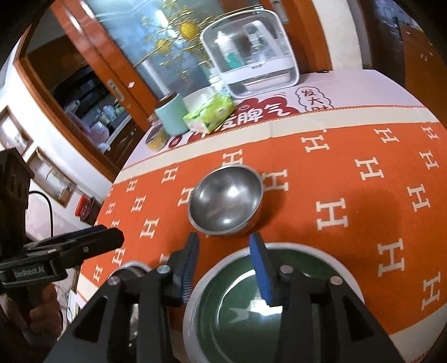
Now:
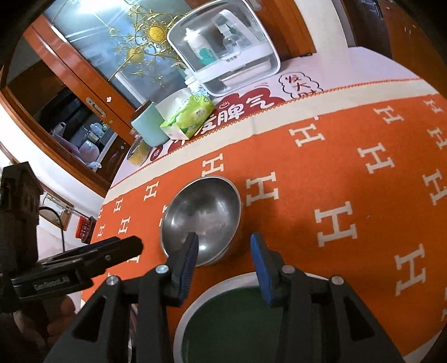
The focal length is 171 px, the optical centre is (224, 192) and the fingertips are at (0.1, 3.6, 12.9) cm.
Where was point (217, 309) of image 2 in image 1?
[235, 272]
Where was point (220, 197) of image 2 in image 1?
[243, 182]
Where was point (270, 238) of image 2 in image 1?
[277, 220]
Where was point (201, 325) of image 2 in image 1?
[218, 288]
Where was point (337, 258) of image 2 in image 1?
[331, 239]
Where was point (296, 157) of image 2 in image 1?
[304, 160]
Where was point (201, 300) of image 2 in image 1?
[218, 266]
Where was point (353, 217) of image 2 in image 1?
[346, 211]
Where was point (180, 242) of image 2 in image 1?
[205, 216]
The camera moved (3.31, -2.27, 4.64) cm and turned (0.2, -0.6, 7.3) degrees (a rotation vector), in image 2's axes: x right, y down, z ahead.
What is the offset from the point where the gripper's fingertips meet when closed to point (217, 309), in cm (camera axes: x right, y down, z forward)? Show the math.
Same point in image 1: (235, 272)
Lens distortion: too large to triangulate
Depth ~ 13.1 cm
Right of the camera ~ -0.6 cm
Down from the camera ~ 10.9 cm
From the fingertips = (right, down, depth) - fingertips = (-0.6, 10.9, 13.1) - (0.1, 3.6, 12.9) = (-0.7, 7.3, 0.2) cm
Would closing now pinch that exact spot? no
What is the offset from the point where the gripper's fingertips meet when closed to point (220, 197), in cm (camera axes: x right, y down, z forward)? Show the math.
Same point in image 1: (243, 182)
Lens distortion: small
With the camera's turn undone = (243, 182) rotated by (-0.2, 0.6, -7.3) degrees = (243, 180)
Shift in x = 243 - 220 = 23 px
Pixels from centre = 243 - 224 = 19 px
Depth = (focal length * move right - pixels from centre * move ahead) / shift = (171 * 3.31 - 19 * 4.64) / 23 = (566.01 - 88.16) / 23 = 477.85 / 23 = 20.8 cm
Right of the camera = (x - centre x) * depth / focal length = (220 - 224) * 20.8 / 171 = -0.5 cm
Down from the camera = (y - centre y) * depth / focal length = (197 - 192) * 20.8 / 171 = 0.6 cm
From the fingertips = (right, down, depth) - fingertips = (-0.5, 0.6, 20.8) - (0.1, 3.6, 12.9) = (-0.6, -3.0, 7.9) cm
Would closing now pinch that exact spot? no
